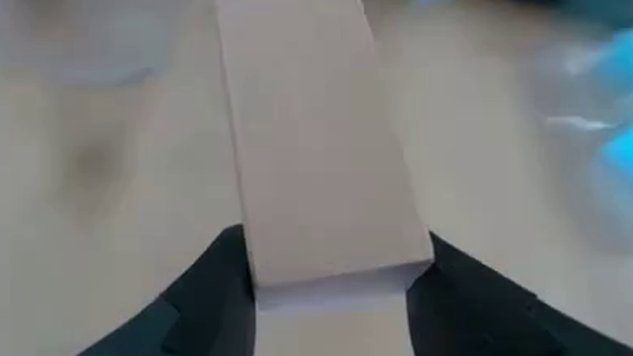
**Question:** What is the depth value of the pale wood block seen at <305, 112> in millimetres?
**Answer:** Approx. 105 mm.

**Question:** Say the depth of the spot at pixel <158, 350>. Use millimetres.
**Answer:** Approx. 62 mm.

**Question:** Compute the depth of the spot at pixel <284, 210> in camera coordinates. Use millimetres.
**Answer:** Approx. 97 mm.

**Question:** Between the spot at pixel <589, 289> and the spot at pixel <520, 77>, which is at greater depth?
**Answer:** The spot at pixel <520, 77>.

**Question:** If I'm looking through this camera, how far away is the spot at pixel <228, 278> in millimetres?
**Answer:** Approx. 84 mm.

